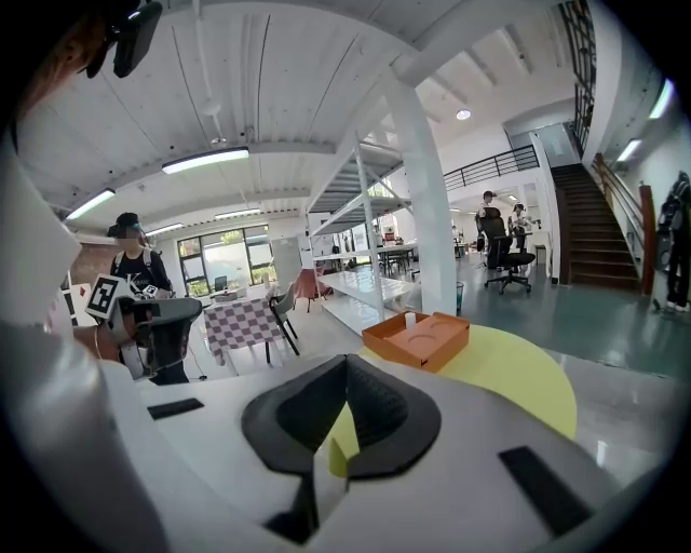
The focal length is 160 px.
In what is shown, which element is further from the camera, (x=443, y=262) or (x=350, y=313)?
(x=350, y=313)

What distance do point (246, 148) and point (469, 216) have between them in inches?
339.60

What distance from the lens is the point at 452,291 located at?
1.30 meters

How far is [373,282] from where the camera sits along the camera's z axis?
81.63 inches

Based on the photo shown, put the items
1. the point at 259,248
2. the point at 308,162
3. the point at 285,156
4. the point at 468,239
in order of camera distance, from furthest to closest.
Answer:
the point at 468,239 > the point at 259,248 > the point at 308,162 > the point at 285,156

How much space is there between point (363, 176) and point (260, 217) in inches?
203.49

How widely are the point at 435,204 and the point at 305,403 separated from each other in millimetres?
1432

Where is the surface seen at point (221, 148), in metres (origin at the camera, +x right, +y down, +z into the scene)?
(-1.709, -1.695, 1.523)

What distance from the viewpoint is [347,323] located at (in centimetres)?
207.5

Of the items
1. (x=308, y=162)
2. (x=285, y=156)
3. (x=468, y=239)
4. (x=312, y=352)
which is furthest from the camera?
(x=468, y=239)

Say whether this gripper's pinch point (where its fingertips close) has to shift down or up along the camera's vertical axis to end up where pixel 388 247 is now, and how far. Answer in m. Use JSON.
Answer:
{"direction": "up", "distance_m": 0.269}

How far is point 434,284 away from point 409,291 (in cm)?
25.5

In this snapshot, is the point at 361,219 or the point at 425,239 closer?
the point at 425,239

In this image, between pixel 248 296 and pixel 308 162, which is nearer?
pixel 248 296

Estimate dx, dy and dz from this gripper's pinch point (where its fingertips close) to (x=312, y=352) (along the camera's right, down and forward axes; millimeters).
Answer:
(-415, 865, 1660)

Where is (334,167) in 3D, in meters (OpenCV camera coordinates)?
(-0.275, -2.008, 2.748)

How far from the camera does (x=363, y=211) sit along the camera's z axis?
172.2 centimetres

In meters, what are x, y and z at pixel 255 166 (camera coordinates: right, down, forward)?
(-1.794, -2.063, 2.538)

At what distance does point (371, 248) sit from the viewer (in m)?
1.21

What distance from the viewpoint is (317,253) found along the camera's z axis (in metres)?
6.29

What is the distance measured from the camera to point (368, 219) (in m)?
1.18

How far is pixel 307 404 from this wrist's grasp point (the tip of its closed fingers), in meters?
0.04

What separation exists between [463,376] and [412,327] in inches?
8.18

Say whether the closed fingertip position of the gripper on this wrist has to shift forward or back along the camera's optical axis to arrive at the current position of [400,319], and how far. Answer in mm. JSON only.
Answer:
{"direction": "forward", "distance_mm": 524}

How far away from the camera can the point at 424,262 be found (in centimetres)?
132.4

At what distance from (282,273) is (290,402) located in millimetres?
5931

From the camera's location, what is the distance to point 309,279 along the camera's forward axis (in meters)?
3.14
